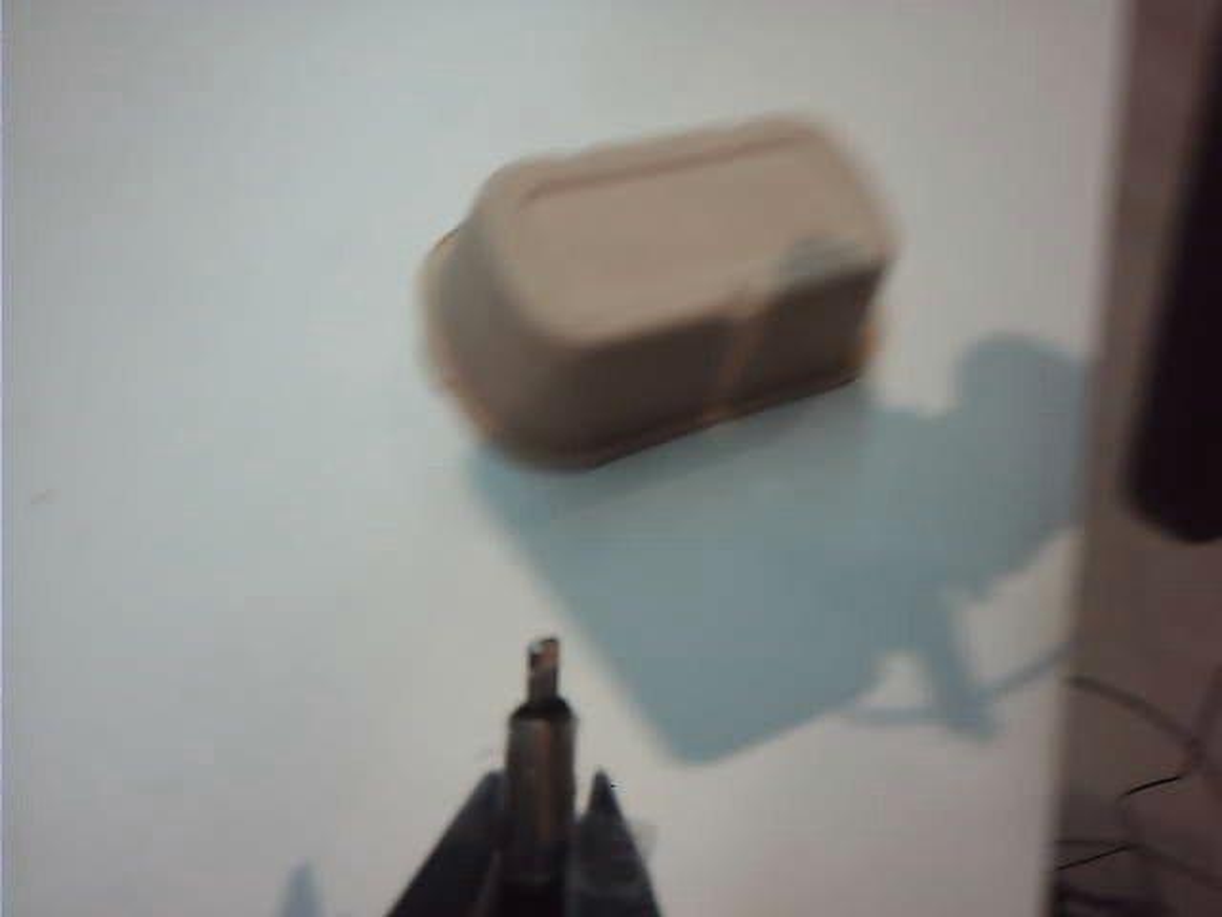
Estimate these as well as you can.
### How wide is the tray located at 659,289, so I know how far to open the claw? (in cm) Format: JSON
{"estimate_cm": 10.8}

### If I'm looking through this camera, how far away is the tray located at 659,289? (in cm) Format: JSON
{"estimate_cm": 29.2}

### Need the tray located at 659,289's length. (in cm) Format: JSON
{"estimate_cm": 17.5}

